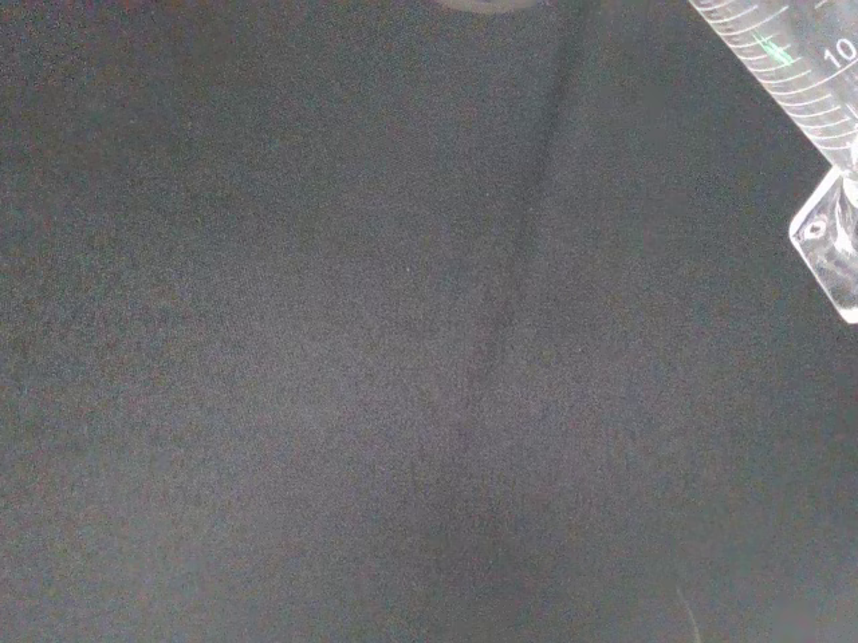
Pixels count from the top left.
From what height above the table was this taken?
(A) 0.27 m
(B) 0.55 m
A
